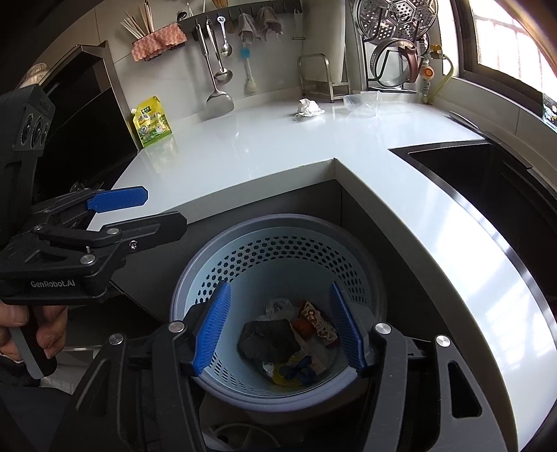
How far into the scene is the white counter at [261, 146], counting from the camera?
A. 10 cm B. 5 cm C. 19 cm D. 36 cm
D.
Work out which of the spot at pixel [249, 390] and the dark rag at [268, 337] is closer to the camera.
A. the spot at pixel [249, 390] B. the dark rag at [268, 337]
A.
Identify whichever of the pale blue perforated trash basket at [243, 264] and the crumpled white tissue at [308, 107] lies farther from the camera.
A. the crumpled white tissue B. the pale blue perforated trash basket
A.
the yellow-green pouch at [151, 121] further than 100 cm from cam
A. Yes B. No
B.
Please tell me the depth of the spot at pixel [412, 261] as seen from the camera.
A. 9 cm B. 34 cm C. 5 cm D. 18 cm
D.
